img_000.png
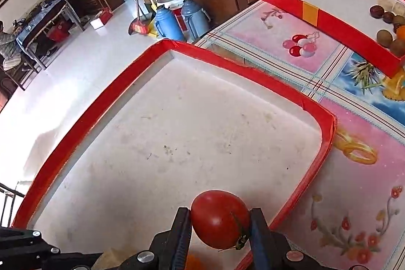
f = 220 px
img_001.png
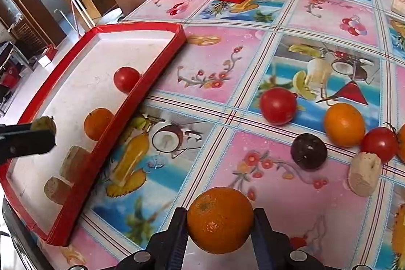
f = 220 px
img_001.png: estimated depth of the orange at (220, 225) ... 101mm
